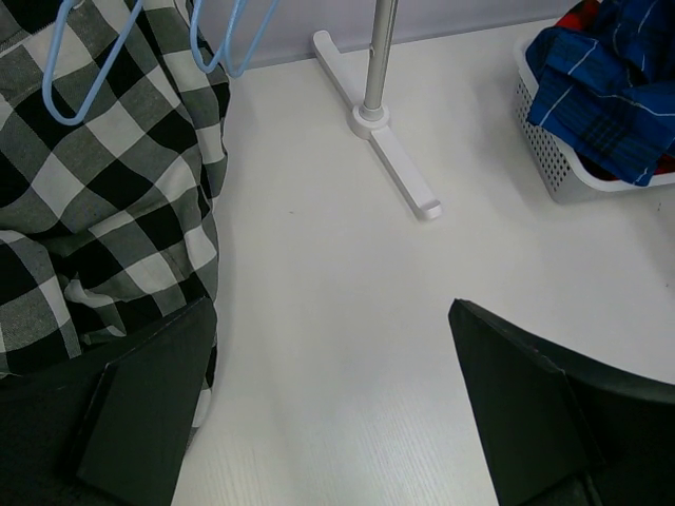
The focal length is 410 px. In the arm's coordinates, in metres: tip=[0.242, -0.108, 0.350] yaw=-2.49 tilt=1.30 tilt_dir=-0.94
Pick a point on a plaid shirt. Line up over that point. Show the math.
Plaid shirt: at (109, 239)
Where the gripper would land: (314, 402)
Error right in the picture: about -0.211 m
Error up in the picture: about 0.137 m
Picture right, in the arm's axes = (cos(yaw), sin(yaw)) = (cos(-2.49), sin(-2.49)) = (-0.795, -0.606)
Picture up, in the arm's axes = (-sin(yaw), cos(yaw)) = (0.606, -0.795)
Move = error right * picture right + error up * picture up = -0.211 * (-0.795, -0.606) + 0.137 * (0.606, -0.795) = (0.251, 0.019) m
Target = tip + move = (0.242, -0.108) + (0.251, 0.019) = (0.493, -0.089) m
Length of the move = sqrt(0.251^2 + 0.019^2) = 0.252 m
Lined up before moving (within 0.02 m)? 0.252 >= 0.02, so no
